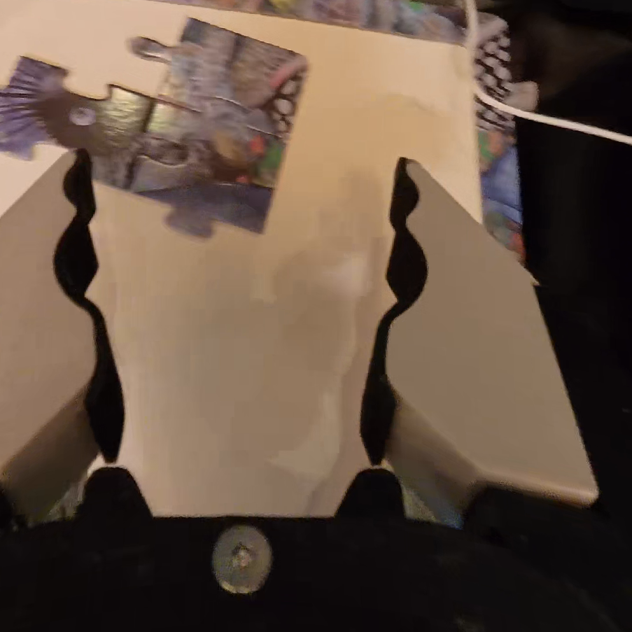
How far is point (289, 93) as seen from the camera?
17.0 centimetres

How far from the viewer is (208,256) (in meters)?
0.163

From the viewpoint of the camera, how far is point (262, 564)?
0.058 meters

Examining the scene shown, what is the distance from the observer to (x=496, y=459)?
72mm

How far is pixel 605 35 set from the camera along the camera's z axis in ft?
0.913

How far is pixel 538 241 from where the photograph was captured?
22.0 cm

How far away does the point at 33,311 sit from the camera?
8.0 cm

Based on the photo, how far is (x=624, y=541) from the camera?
67 mm

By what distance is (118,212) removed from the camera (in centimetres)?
15.5
